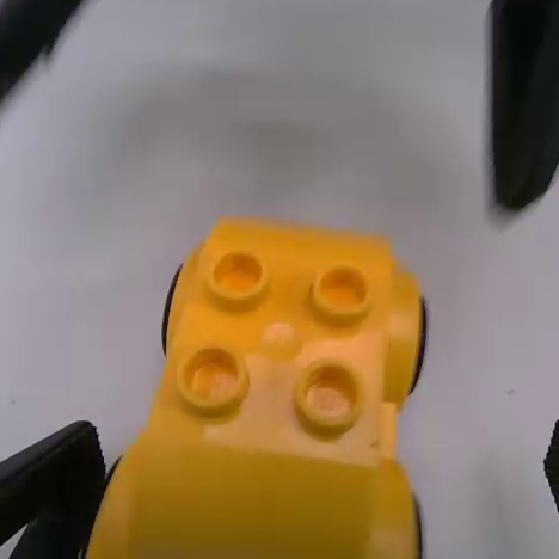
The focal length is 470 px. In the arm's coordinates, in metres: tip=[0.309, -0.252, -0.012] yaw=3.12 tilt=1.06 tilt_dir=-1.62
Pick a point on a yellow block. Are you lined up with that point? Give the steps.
Yellow block: pixel (262, 454)
Spot straight below the gripper: (326, 446)
Gap right in the picture ~ -0.011 m
Gap up in the picture ~ -0.009 m
Picture right, in the arm's axes = (cos(yaw), sin(yaw)) = (cos(3.12), sin(3.12)) = (-1.000, 0.022)
Picture up, in the arm's axes = (-sin(yaw), cos(yaw)) = (-0.022, -1.000)
Move = gap right * picture right + gap up * picture up = -0.011 * (-1.000, 0.022) + (-0.009) * (-0.022, -1.000) = (0.011, 0.009) m
Goal = tip + move = (0.309, -0.252) + (0.011, 0.009) = (0.320, -0.243) m
Length of the move = sqrt(0.011**2 + 0.009**2) = 0.014 m
Lined up (within 0.02 m)? 0.014 < 0.02, so yes
